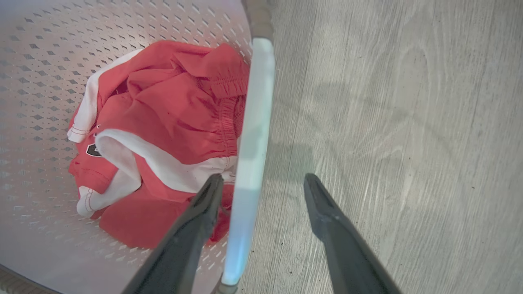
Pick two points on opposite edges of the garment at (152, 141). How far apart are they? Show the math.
True size ≈ 19.9 cm
Endpoints: (139, 246), (166, 41)
Apparent size = sqrt((166 - 139)^2 + (246 - 41)^2) = 207 px
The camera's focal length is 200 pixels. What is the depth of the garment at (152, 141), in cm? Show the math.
Distance = focal length * true size / apparent size = 200 * 19.9 / 207 = 19.2 cm
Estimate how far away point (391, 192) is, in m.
0.216
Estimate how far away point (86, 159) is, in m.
0.208
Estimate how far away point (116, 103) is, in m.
0.203
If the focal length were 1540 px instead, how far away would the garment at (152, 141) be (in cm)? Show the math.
Distance = focal length * true size / apparent size = 1540 * 19.9 / 207 = 148.0 cm
